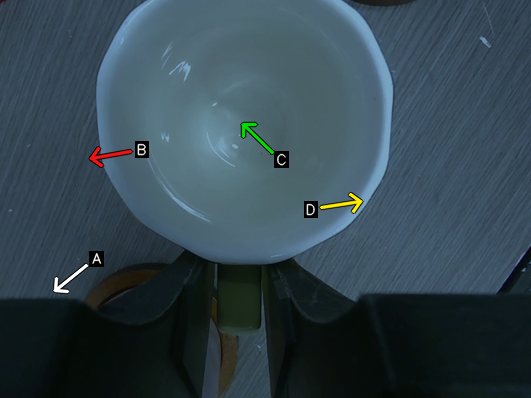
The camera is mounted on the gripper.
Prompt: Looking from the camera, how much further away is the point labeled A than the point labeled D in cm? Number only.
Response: 12.8

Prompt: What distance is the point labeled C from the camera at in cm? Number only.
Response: 11.2

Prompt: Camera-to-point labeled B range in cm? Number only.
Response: 21.6

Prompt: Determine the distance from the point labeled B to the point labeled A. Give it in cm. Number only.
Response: 9.4

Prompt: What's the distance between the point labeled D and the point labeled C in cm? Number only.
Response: 4.3

